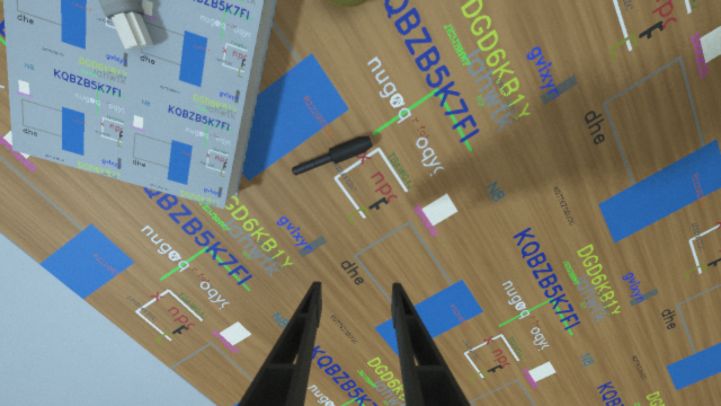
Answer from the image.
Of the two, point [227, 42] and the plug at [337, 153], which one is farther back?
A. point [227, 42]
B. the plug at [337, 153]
B
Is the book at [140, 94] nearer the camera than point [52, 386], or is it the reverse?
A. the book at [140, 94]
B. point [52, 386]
A
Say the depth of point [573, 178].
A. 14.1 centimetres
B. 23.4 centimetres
B
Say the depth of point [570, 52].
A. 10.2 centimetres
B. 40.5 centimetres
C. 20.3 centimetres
C
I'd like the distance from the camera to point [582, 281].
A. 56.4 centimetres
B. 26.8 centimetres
B
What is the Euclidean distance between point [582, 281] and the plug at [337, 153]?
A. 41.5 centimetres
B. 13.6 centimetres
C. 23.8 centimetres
C
